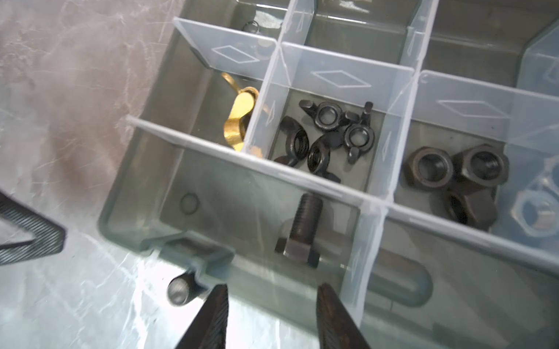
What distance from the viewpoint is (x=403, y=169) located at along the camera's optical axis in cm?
16.9

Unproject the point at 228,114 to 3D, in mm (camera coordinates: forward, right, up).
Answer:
(193, -42, 45)

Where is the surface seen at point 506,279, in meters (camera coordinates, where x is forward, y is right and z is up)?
(0.153, 0.132, -0.057)

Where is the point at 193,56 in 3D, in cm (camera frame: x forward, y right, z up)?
(17.6, -6.4, 8.2)

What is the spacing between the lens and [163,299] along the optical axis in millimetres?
184

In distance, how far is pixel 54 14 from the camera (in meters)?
0.24

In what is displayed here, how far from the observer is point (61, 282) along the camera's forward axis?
19.8 centimetres

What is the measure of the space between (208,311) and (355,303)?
0.224ft

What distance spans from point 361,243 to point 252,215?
0.08 metres

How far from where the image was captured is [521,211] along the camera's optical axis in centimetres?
14.4

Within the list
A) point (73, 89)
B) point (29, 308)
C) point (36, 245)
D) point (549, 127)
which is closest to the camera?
point (549, 127)

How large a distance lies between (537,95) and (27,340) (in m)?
0.36

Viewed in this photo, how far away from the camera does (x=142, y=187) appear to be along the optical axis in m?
0.17

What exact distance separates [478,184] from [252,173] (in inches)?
5.56

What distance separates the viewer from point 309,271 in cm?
16.9

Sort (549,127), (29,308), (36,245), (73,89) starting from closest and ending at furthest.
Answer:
(549,127) < (36,245) < (29,308) < (73,89)

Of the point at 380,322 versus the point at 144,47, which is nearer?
the point at 380,322

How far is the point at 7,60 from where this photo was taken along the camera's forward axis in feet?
0.79

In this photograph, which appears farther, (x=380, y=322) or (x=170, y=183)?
(x=170, y=183)

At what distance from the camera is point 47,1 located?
242 mm

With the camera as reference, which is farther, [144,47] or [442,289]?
[144,47]

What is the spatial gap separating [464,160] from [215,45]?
0.17 metres

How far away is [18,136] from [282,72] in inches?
10.33
